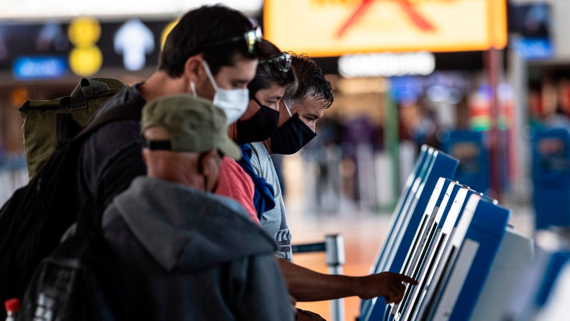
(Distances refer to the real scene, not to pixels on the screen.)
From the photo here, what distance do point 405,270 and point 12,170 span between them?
53.3 ft

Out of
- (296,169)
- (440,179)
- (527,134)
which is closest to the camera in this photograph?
(440,179)

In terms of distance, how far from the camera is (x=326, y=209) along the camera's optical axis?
22045 mm

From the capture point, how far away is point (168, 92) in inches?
144

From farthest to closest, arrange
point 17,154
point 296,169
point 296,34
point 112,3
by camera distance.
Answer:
point 296,169 → point 17,154 → point 112,3 → point 296,34

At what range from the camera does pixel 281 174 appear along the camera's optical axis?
805 inches

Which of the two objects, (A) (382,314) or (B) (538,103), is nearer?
(A) (382,314)

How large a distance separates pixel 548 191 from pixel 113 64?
226 inches

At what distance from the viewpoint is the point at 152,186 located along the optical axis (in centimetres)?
282

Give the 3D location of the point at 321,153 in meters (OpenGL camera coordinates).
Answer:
(0.56, 0.11, -22.34)

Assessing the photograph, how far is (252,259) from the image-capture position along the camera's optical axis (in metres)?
2.77

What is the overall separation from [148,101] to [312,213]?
59.9 ft

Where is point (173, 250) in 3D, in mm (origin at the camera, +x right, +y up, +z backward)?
(-201, -163, -2640)

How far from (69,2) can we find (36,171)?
14.7 meters

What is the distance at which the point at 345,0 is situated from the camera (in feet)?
50.4

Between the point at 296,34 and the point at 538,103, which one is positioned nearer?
the point at 296,34

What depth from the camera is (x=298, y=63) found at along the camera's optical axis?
17.1 feet

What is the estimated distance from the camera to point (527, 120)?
25.7 m

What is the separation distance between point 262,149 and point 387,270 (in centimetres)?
100

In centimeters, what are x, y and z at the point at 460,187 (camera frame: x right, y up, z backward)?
(44, -7, -369)

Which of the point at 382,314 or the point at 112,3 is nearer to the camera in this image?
the point at 382,314

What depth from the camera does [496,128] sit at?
20.6 m

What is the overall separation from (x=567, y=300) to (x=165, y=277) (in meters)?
0.84
